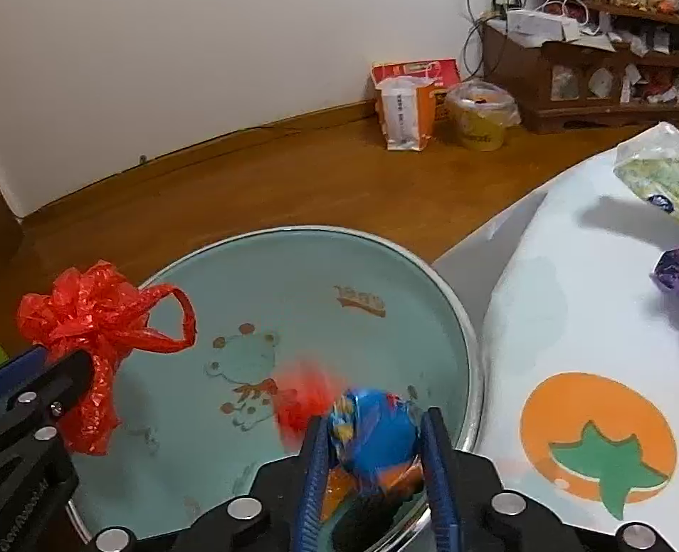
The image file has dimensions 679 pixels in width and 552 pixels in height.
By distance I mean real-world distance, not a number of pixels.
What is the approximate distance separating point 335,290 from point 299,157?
151.9 cm

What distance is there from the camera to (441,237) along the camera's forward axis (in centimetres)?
122.2

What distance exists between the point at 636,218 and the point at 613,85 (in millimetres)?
1783

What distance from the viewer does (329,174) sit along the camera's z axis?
1.568m

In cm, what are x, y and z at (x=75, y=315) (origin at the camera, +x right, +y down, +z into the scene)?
(-11.6, 1.5, 16.8)

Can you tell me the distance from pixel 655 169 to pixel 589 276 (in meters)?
0.074

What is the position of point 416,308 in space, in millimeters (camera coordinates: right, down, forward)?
(43, 18, 242)

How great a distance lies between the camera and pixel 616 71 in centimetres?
143.5

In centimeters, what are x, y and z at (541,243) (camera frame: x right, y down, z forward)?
(10.5, -1.9, 21.3)

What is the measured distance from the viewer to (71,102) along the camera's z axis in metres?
1.595

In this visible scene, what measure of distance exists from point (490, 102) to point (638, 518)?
1575 millimetres

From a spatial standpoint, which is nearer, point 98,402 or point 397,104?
point 98,402

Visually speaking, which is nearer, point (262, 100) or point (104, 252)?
point (104, 252)

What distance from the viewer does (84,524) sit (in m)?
0.146

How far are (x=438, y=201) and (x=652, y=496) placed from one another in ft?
4.230

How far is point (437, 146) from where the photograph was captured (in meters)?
1.597

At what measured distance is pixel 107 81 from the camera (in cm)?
158.9

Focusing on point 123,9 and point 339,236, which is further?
point 123,9

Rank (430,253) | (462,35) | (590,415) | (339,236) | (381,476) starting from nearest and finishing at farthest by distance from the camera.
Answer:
(381,476) → (590,415) → (339,236) → (430,253) → (462,35)

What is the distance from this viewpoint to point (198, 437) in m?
0.313

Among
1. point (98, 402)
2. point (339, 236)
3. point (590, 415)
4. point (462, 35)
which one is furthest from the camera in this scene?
point (462, 35)

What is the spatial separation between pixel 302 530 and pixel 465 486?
0.033m

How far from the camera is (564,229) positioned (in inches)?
8.54
